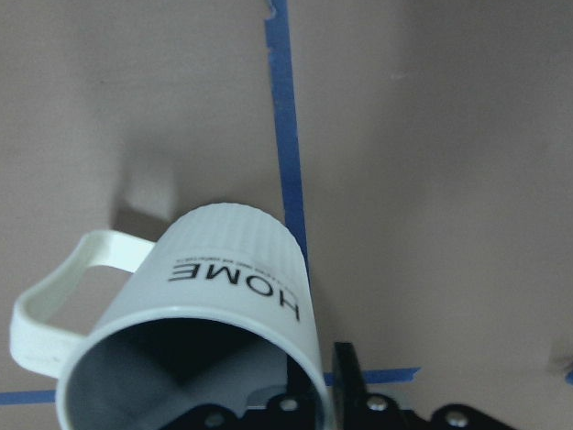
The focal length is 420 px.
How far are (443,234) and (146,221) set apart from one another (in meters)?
0.152

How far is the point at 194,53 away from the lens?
186 millimetres

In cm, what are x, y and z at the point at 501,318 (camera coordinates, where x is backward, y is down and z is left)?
(-23.5, 5.8, -12.0)

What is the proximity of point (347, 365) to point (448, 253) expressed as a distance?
109 millimetres

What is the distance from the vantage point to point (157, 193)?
0.211 metres

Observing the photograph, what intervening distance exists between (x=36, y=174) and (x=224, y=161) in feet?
0.306

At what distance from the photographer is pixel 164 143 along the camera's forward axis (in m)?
0.202

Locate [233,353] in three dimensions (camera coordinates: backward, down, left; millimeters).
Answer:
(-211, 69, 26)

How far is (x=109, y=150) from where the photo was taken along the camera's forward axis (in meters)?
0.204

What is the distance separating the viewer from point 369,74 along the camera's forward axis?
0.188 metres

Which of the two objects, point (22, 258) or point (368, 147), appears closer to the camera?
point (368, 147)

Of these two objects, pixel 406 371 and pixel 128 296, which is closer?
pixel 128 296

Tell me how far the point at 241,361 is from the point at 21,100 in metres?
0.160

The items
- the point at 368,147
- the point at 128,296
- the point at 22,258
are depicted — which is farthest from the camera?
the point at 22,258

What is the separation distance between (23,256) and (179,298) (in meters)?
0.144

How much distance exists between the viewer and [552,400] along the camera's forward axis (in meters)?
0.256

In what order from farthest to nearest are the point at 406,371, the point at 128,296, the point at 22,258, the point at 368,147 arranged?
the point at 406,371, the point at 22,258, the point at 368,147, the point at 128,296

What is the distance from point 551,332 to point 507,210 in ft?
0.274

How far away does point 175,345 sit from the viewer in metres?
0.204

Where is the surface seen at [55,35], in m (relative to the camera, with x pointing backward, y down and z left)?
(-0.185, -0.078, 0.101)

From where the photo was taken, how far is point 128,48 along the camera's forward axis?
0.186 m

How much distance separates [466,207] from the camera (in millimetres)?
211

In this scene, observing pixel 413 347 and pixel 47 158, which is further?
pixel 413 347
